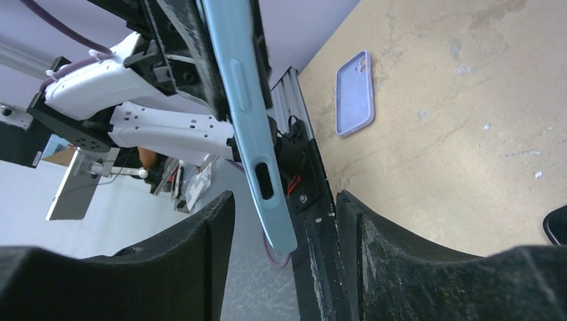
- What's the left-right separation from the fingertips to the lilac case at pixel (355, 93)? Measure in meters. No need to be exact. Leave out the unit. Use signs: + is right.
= +0.12
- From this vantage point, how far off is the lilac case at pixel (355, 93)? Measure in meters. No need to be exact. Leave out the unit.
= 0.50
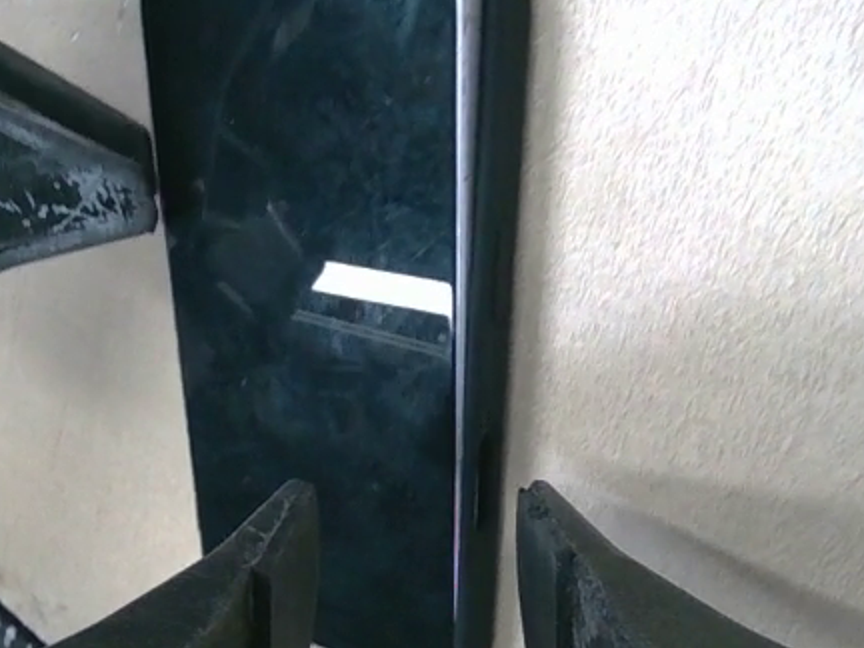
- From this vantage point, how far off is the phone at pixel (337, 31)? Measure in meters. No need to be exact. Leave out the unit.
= 0.15
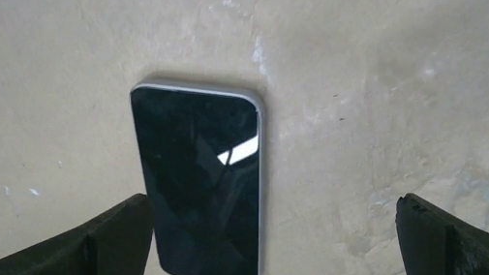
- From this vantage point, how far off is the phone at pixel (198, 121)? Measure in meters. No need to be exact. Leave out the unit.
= 0.22
